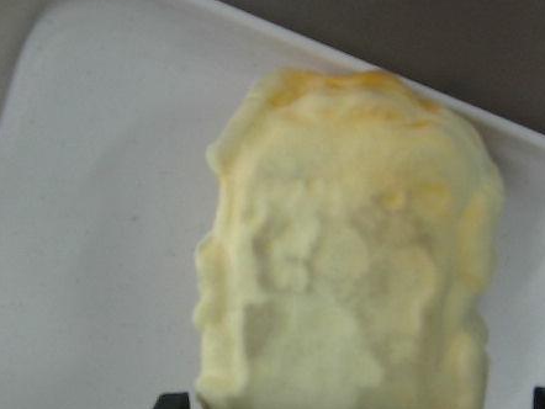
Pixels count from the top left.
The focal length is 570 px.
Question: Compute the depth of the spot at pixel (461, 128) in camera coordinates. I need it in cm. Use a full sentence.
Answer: The z-distance from the camera to the spot at pixel (461, 128) is 12.4 cm.

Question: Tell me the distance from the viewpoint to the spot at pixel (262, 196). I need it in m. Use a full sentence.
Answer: From the viewpoint of this photo, the spot at pixel (262, 196) is 0.123 m away.

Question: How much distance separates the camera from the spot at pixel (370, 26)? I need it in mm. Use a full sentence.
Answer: The spot at pixel (370, 26) lies at roughly 152 mm from the camera.

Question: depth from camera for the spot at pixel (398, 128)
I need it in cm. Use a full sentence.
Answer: The distance between the lens and the spot at pixel (398, 128) is 11.9 cm.

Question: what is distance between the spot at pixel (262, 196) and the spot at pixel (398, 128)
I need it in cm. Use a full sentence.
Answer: Between the spot at pixel (262, 196) and the spot at pixel (398, 128), the distance is 3.2 cm.

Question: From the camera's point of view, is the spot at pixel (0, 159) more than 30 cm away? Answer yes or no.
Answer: No

